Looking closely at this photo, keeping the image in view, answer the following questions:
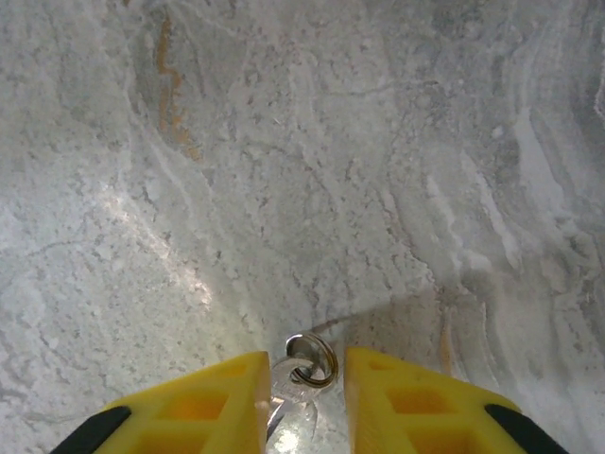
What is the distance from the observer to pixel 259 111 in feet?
0.290

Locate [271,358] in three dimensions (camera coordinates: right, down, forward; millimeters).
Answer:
(-9, 35, 98)

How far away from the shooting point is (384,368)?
7.9 cm

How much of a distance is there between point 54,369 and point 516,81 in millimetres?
141

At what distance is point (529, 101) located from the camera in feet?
0.282

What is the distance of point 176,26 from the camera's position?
0.282 feet

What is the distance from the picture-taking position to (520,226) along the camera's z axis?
91 millimetres

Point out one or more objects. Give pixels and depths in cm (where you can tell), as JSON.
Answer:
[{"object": "small silver key", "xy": [300, 387], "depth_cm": 9.8}, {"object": "split ring", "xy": [314, 357]}]

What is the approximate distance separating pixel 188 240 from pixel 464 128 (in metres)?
0.073

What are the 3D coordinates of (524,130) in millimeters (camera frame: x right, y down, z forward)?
(52, -23, 87)

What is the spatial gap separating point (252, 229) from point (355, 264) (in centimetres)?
2.7

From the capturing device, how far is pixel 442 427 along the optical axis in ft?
0.191

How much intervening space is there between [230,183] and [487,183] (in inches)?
2.48

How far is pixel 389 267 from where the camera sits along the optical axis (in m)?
0.093

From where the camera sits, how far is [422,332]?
0.096 m
